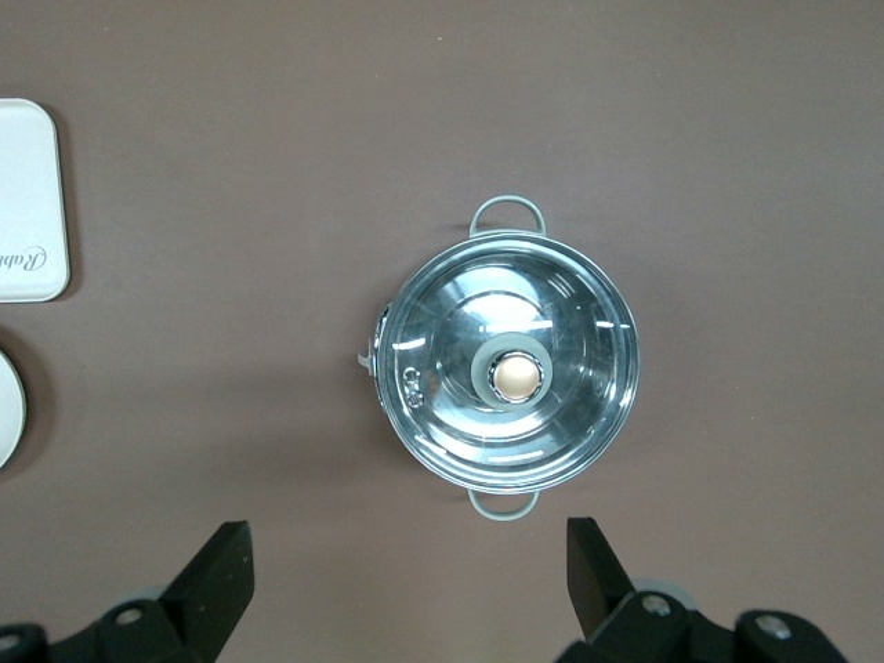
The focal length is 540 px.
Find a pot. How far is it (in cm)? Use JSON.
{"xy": [502, 359], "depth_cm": 44.7}
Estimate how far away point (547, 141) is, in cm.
59.8
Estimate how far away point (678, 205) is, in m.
0.606
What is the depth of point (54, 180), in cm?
59.0
